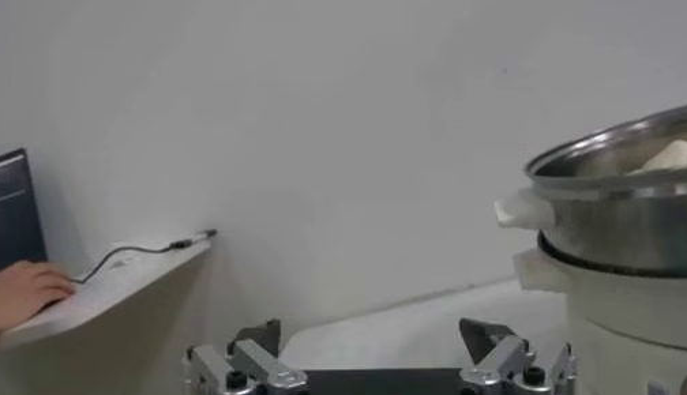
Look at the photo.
Point (469,42) — depth?
A) 37.0cm
B) 10.6cm
C) 19.8cm
D) 69.0cm
Answer:
D)
If I'm looking through this camera, how far away is point (363,262)?
A) 169.9cm
B) 35.2cm
C) 77.3cm
Answer:
C)
From this vantage point, how far off is point (585,343)?
A) 172.8cm
B) 103.5cm
C) 61.9cm
D) 37.1cm
Answer:
D)
